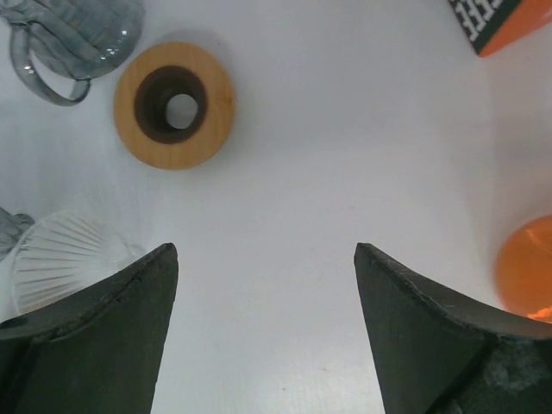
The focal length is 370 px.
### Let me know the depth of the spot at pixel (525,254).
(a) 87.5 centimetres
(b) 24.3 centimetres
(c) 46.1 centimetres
b

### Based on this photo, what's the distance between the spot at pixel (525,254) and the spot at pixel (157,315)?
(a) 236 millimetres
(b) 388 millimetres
a

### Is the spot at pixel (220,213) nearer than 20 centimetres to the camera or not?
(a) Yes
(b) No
b

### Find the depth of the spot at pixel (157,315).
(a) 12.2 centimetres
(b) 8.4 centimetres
a

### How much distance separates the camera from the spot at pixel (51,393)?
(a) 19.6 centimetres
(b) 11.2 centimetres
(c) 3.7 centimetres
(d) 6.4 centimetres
d

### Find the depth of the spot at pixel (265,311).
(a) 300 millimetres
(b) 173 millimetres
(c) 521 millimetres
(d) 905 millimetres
a

